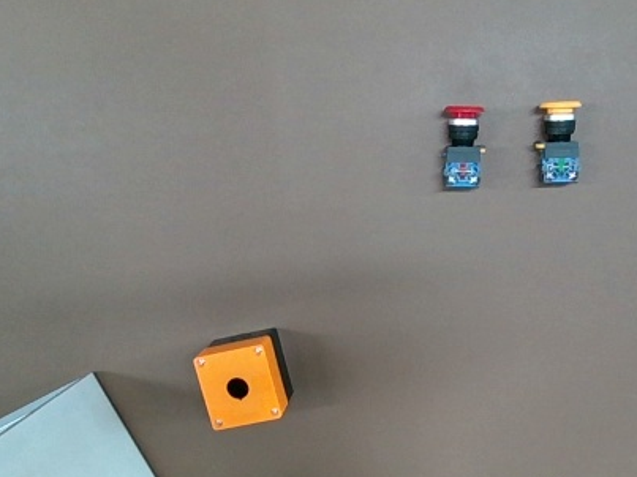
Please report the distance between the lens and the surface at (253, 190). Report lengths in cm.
About 63.8 cm.

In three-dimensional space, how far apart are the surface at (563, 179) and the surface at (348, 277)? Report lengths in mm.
It comes to 234 mm.

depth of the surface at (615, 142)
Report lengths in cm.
Close to 57.4 cm.

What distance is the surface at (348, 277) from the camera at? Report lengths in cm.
It's 63.5 cm away.

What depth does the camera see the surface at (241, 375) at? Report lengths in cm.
60.0 cm from the camera.

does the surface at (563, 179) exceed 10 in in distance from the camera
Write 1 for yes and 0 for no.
1

